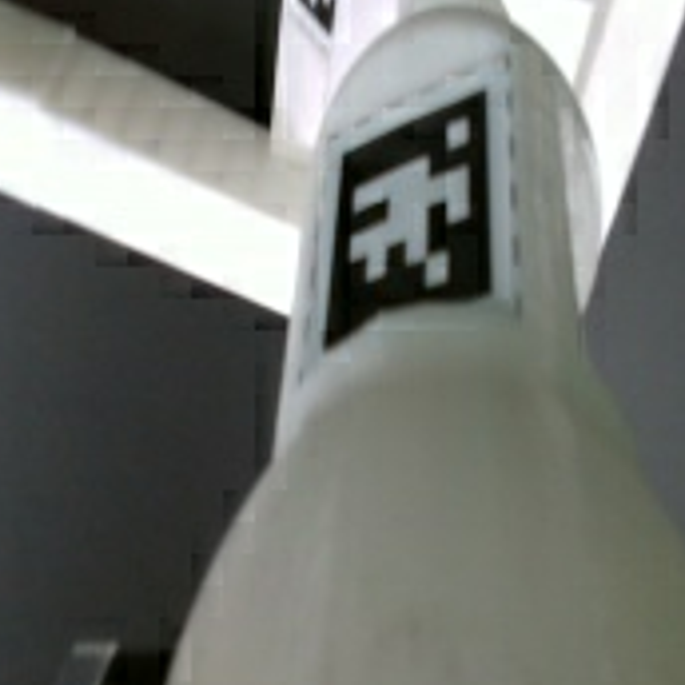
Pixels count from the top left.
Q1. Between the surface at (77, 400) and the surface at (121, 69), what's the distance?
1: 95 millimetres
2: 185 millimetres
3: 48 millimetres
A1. 1

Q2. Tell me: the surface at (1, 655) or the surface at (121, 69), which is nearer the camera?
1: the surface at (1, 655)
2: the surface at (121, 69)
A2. 2

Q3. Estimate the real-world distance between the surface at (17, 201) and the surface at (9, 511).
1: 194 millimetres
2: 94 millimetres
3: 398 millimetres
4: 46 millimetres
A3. 2

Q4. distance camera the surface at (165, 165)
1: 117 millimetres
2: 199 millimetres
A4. 2

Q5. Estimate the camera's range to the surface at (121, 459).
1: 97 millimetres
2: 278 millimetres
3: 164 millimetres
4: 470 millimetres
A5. 2

